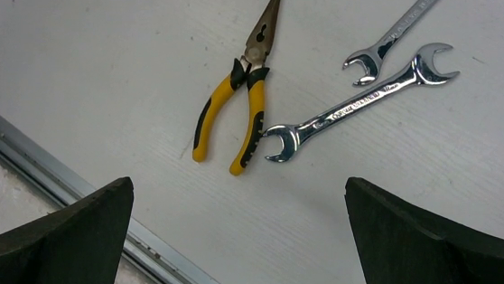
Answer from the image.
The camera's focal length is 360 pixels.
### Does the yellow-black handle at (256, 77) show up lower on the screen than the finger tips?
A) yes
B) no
B)

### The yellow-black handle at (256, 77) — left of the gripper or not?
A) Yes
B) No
B)

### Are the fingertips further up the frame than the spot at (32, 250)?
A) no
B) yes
B)

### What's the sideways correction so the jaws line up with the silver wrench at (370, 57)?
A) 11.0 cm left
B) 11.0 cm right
B)

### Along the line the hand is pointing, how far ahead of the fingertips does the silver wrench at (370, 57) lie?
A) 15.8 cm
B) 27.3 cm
A)

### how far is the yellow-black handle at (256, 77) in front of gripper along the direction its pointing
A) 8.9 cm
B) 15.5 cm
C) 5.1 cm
B)

